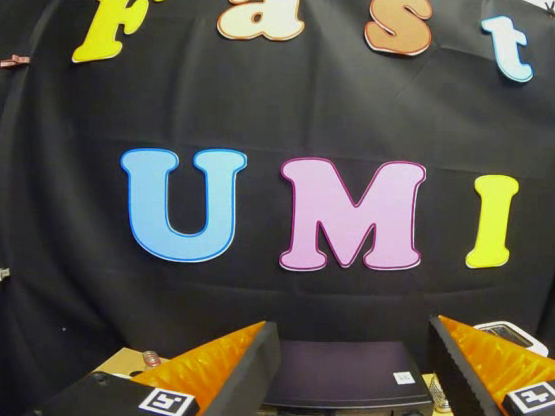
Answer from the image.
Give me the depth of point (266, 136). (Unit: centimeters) Around 76.7 centimeters.
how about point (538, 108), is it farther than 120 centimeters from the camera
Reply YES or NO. NO
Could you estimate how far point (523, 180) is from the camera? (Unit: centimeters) I'd say 74.0 centimeters.
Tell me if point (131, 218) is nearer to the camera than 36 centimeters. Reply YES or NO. NO
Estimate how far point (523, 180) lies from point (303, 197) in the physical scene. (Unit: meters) Roughly 0.652 meters in a straight line.
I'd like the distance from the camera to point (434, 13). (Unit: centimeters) Point (434, 13) sits about 70.0 centimeters away.
